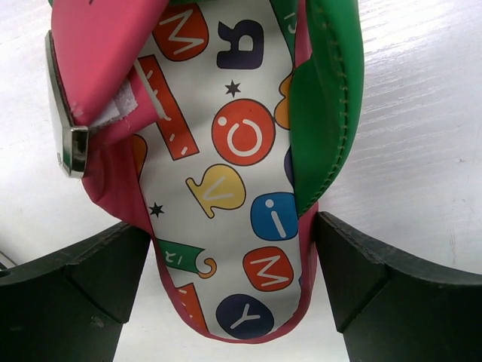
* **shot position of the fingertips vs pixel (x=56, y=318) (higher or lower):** higher
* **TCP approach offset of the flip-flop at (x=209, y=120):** 1.4 centimetres
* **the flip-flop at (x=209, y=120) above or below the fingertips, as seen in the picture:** above
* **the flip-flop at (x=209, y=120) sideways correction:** 0.8 centimetres to the left
